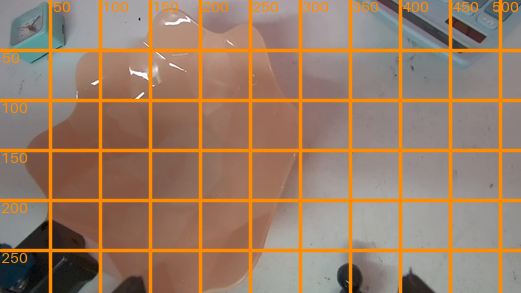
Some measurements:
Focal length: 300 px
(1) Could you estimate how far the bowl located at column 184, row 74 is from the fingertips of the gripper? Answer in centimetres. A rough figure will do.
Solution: 26
